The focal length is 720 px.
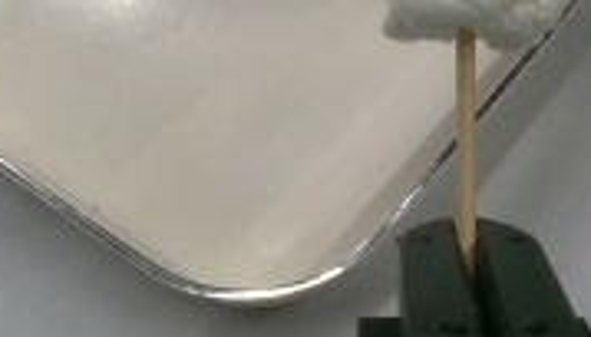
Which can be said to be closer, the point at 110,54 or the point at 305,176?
the point at 305,176

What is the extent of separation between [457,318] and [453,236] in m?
0.02

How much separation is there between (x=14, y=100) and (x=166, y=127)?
3.8 cm

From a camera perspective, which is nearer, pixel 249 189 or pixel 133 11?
pixel 249 189

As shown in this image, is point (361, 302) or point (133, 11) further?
point (133, 11)

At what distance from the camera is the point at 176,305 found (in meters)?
0.15

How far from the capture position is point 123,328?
147 millimetres

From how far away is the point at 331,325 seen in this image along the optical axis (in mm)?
144

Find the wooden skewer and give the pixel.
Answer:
(467, 90)

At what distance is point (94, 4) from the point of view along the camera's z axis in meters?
0.20

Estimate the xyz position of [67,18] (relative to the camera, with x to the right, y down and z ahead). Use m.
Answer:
(-0.059, -0.039, 0.201)

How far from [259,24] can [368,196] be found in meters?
0.06

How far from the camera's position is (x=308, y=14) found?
0.20m

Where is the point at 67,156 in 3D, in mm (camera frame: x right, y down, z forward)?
(-51, -2, 172)

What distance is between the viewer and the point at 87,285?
0.503ft

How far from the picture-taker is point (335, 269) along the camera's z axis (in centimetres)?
13.2

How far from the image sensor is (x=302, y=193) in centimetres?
16.3

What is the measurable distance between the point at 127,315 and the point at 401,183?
0.07 meters
